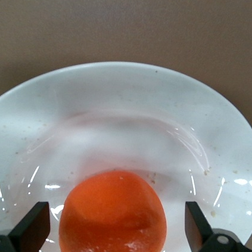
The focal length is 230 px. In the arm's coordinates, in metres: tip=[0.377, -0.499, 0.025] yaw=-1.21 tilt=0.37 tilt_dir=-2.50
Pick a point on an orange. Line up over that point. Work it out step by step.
Orange: at (113, 215)
Spot straight below the gripper: (117, 206)
Error right in the picture: about -0.003 m
Error up in the picture: about 0.016 m, ignoring height (the point only appears below the landing spot because of the viewpoint)
Picture right, in the arm's axes = (cos(yaw), sin(yaw)) = (cos(-1.21), sin(-1.21)) = (0.353, -0.936)
Picture up, in the arm's axes = (-sin(yaw), cos(yaw)) = (0.936, 0.353)
Move = error right * picture right + error up * picture up = -0.003 * (0.353, -0.936) + 0.016 * (0.936, 0.353) = (0.014, 0.008) m
Goal = tip + move = (0.377, -0.499) + (0.014, 0.008) = (0.391, -0.491) m
Distance to move = sqrt(0.014^2 + 0.008^2) = 0.016 m
Lined up before moving (within 0.02 m)? 0.016 < 0.02, so yes
